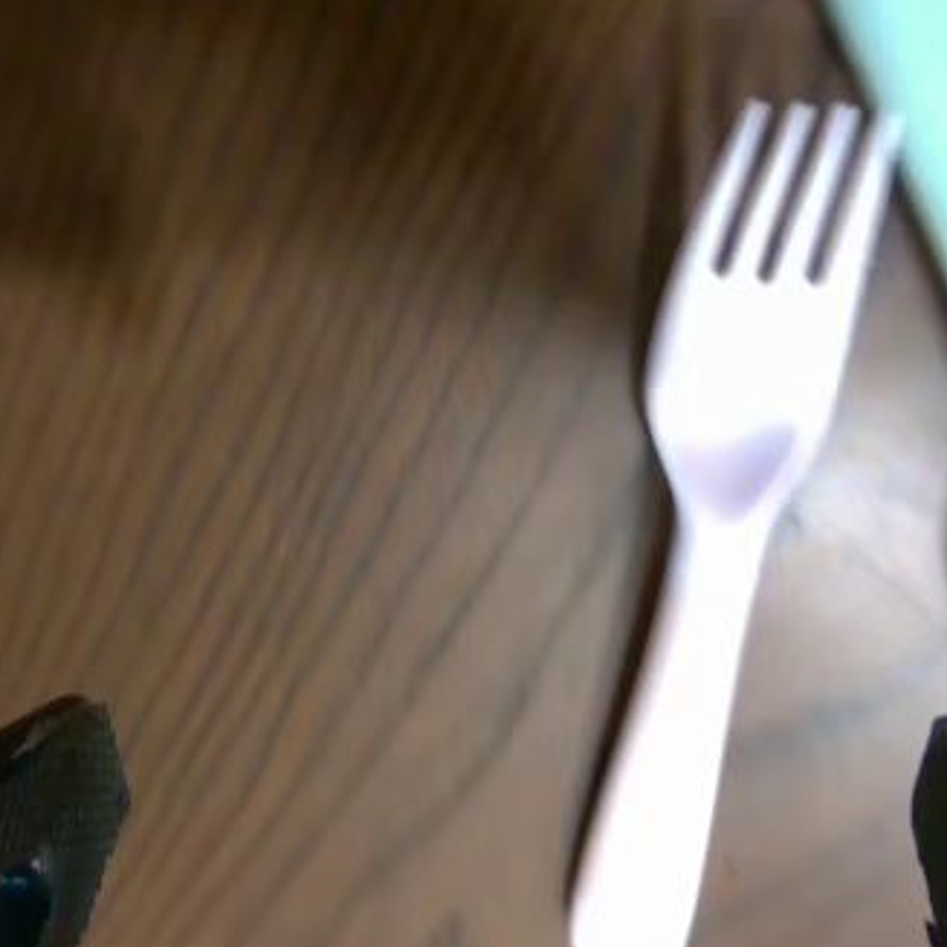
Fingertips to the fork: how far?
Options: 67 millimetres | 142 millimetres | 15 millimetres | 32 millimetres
67 millimetres
